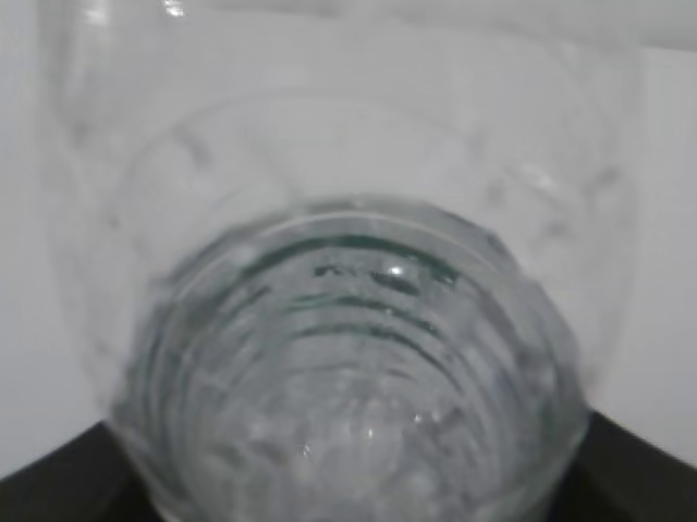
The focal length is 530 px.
**Find the depth of the surface at column 537, row 457. Measure in cm. Return JSON.**
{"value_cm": 7.9}

**camera to the surface at column 297, row 140 distance pls
Measure in cm. Return JSON.**
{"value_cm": 28.3}

**camera to the surface at column 62, row 178 distance pls
Measure in cm. Return JSON.**
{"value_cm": 25.7}

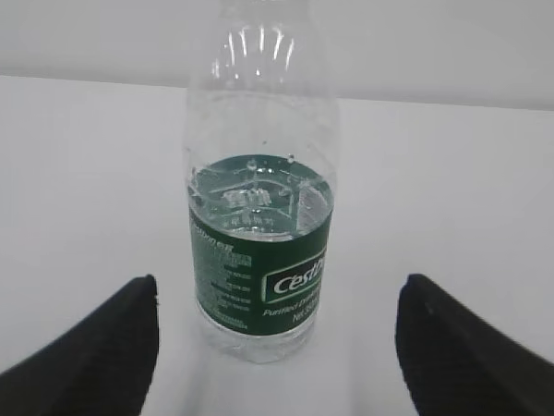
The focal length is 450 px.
**Find the depth of the bottle at column 258, row 240. Measure in cm. Return JSON.**
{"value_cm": 16.0}

**camera to the surface at column 94, row 233 distance pls
Measure in cm. Return JSON.**
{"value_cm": 27.7}

**camera to the surface at column 469, row 172 distance pls
Measure in cm. Return JSON.**
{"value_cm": 34.2}

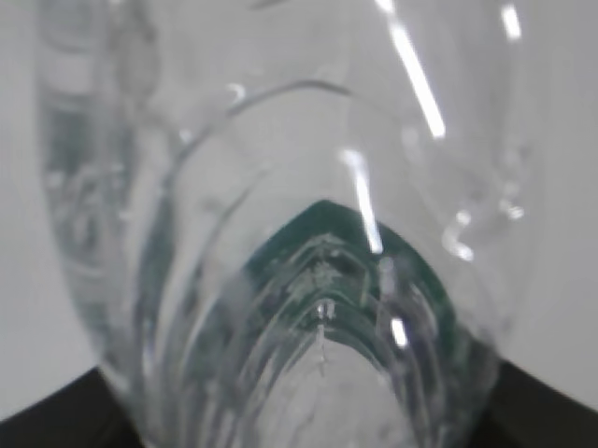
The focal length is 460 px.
**Find the depth of the surface at column 210, row 116. Measure in cm. Return JSON.**
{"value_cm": 34.4}

**camera to the surface at column 222, row 104 distance pls
Measure in cm. Return JSON.**
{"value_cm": 34.6}

**camera to the surface at column 376, row 49 distance pls
Measure in cm. Return JSON.**
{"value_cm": 35.7}

